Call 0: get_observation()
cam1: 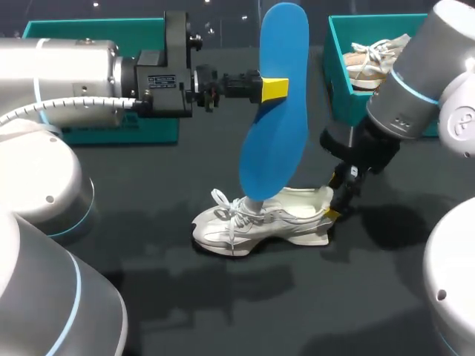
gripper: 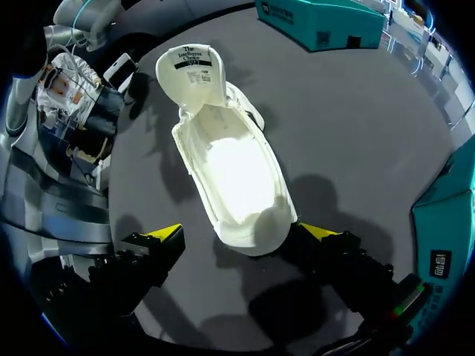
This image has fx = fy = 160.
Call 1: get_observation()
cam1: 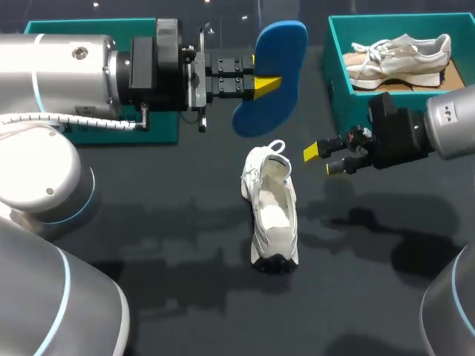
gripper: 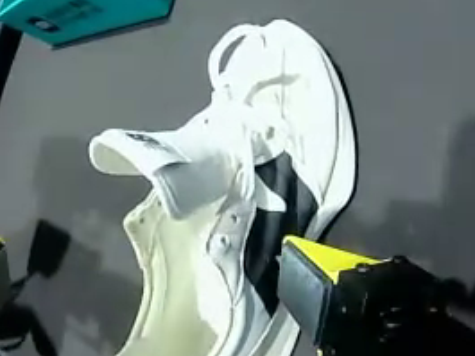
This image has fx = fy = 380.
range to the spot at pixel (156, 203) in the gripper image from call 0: 25 centimeters
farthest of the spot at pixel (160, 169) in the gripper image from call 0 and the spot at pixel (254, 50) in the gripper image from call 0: the spot at pixel (254, 50) in the gripper image from call 0
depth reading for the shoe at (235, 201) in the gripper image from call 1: 21 centimeters
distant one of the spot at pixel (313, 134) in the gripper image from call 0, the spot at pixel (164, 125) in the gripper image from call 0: the spot at pixel (164, 125) in the gripper image from call 0
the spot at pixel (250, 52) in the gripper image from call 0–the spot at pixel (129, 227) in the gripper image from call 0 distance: 50 centimeters
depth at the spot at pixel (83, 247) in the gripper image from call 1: 46 centimeters
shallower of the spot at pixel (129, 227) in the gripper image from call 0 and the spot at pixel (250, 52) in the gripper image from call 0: the spot at pixel (129, 227) in the gripper image from call 0
